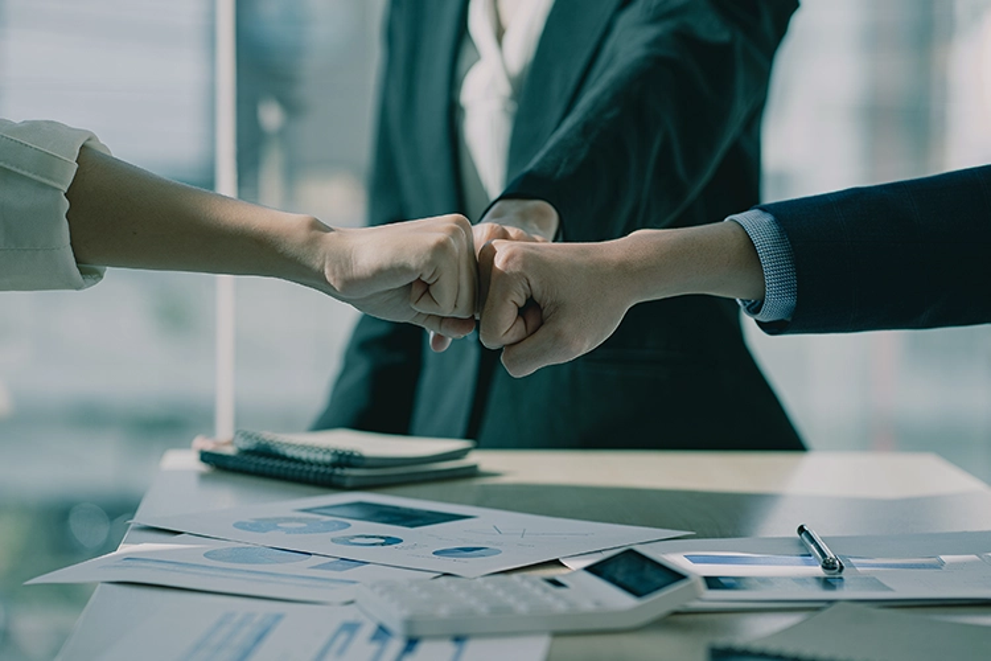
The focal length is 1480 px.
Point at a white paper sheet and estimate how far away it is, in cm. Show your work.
Location: (408, 533)
Edges: (139, 521), (682, 533)
Apparent size = √((682 - 139)² + (533 - 521)²) = 543 px
Real size ≈ 32.9 cm
Distance from the camera = focal length · real size / apparent size = 1480 · 32.9 / 543 = 89.7 cm
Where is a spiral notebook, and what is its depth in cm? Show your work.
Location: (342, 456)
Edges: (200, 454), (477, 464)
Apparent size = √((477 - 200)² + (464 - 454)²) = 277 px
Real size ≈ 21.0 cm
Distance from the camera = focal length · real size / apparent size = 1480 · 21.0 / 277 = 112.2 cm
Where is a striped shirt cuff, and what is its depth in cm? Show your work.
Location: (770, 266)
Edges: (759, 209), (780, 320)
Apparent size = √((780 - 759)² + (320 - 209)²) = 113 px
Real size ≈ 7.4 cm
Distance from the camera = focal length · real size / apparent size = 1480 · 7.4 / 113 = 96.9 cm
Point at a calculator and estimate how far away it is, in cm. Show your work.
Location: (534, 600)
Edges: (365, 611), (700, 587)
Apparent size = √((700 - 365)² + (611 - 587)²) = 336 px
Real size ≈ 16.3 cm
Distance from the camera = focal length · real size / apparent size = 1480 · 16.3 / 336 = 71.8 cm
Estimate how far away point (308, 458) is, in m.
1.095
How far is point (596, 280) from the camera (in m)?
0.968
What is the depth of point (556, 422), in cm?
132.3
